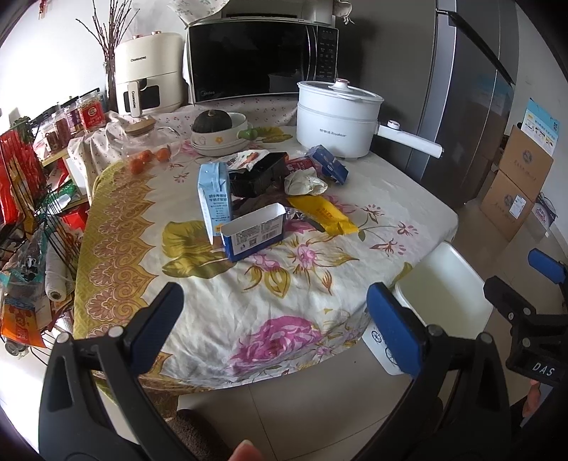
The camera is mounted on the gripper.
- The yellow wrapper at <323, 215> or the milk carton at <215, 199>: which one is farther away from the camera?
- Looks like the yellow wrapper.
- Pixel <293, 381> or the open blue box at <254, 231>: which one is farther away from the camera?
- Looks like pixel <293, 381>.
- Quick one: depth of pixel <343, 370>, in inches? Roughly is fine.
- 17 inches or so.
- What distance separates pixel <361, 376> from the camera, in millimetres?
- 412 millimetres from the camera.
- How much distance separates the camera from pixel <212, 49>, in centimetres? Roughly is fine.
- Around 42 centimetres.
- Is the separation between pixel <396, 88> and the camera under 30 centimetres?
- No
